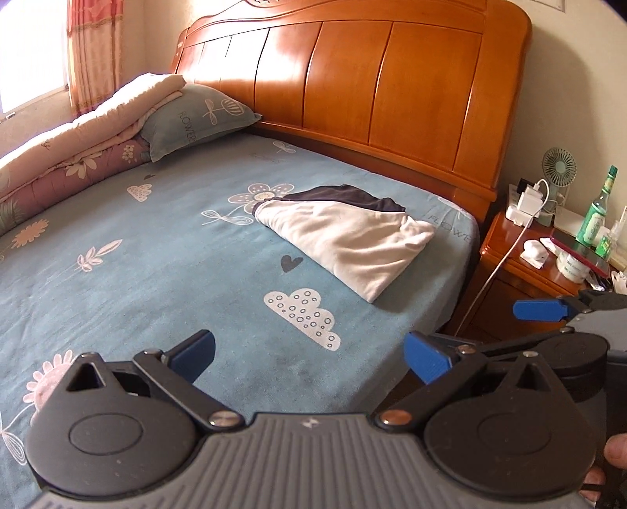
Can you tell how far pixel x=392, y=181 is from the camera?
Answer:
About 30.2 inches.
Can you tell how far pixel x=370, y=346 is from the camera?
Answer:
About 15.0 inches.
Can you tell how far pixel x=286, y=274 is from the camera?
Answer:
About 18.8 inches.
Can you tell how far pixel x=117, y=341 is from the camera?
Answer:
About 13.9 inches.
Can you tell how far pixel x=106, y=205 is from the camera?
Answer:
About 25.9 inches.
Can you tell how far pixel x=363, y=20 is from the camera?
Answer:
About 25.4 inches.
